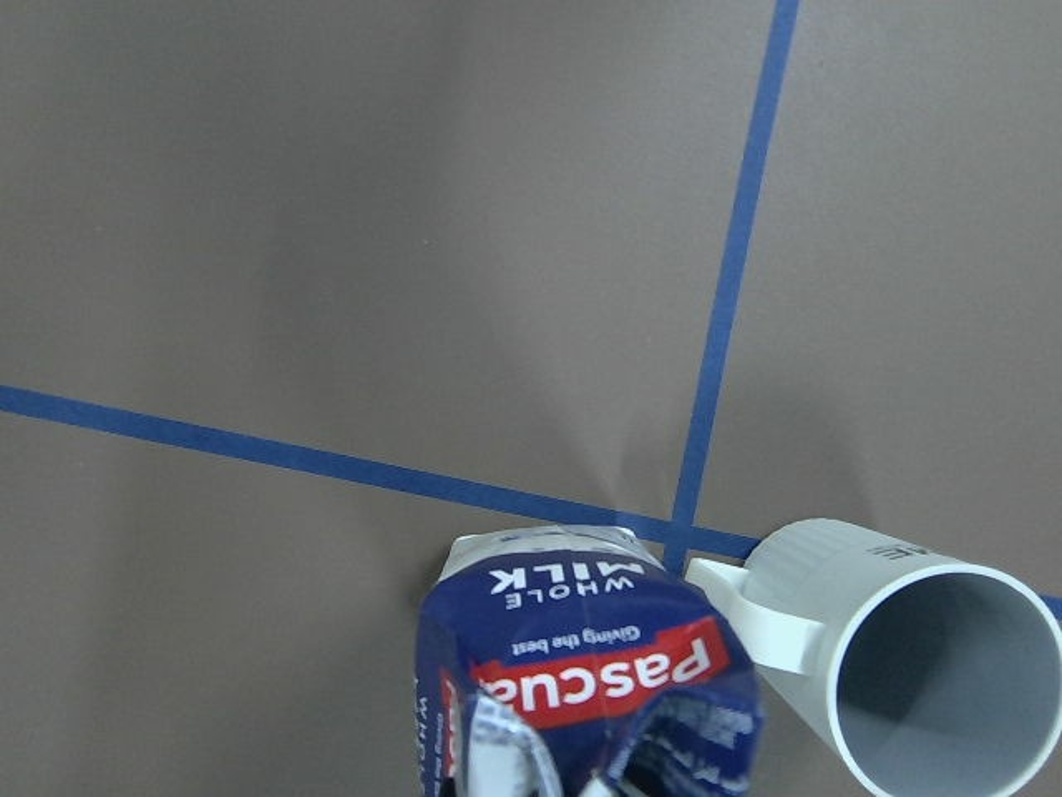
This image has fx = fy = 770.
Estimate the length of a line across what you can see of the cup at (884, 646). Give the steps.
Actual size ≈ 7.2 cm
Opposite edges: (807, 719), (973, 564)
Size in the image = √((973 − 807)² + (719 − 564)²) = 227 px
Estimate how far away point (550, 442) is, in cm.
32.4
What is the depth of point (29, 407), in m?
0.303
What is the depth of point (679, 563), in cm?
33.2
